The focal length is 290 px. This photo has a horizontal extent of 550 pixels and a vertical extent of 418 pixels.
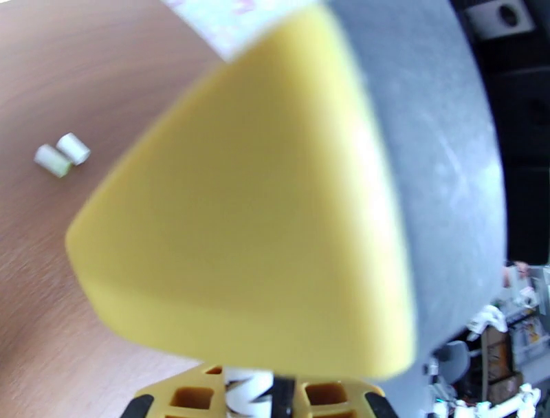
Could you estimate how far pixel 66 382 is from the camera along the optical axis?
0.487 feet

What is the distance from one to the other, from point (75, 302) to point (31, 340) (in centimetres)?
5.4

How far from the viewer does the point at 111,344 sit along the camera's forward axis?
19.1 centimetres

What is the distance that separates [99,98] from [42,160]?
119 millimetres

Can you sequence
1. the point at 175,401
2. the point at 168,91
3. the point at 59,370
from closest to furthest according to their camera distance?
the point at 175,401 < the point at 59,370 < the point at 168,91

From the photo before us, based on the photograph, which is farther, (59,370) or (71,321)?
(71,321)

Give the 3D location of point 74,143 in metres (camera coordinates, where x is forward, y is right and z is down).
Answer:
(0.224, -0.176, -0.071)

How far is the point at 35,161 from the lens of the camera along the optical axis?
0.654 feet

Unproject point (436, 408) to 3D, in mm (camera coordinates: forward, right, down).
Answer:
(528, 475, 512)

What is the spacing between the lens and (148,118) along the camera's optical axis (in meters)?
0.320

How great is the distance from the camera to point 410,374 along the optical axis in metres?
0.484

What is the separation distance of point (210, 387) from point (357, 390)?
4.0cm

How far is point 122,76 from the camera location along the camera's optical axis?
31.6 cm

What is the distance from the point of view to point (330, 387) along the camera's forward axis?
0.218 feet

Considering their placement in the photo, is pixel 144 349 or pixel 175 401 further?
pixel 144 349

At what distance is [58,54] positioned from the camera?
9.82 inches

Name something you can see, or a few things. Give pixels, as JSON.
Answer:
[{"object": "white pen", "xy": [240, 396]}]

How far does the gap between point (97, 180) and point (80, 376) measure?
0.178 metres
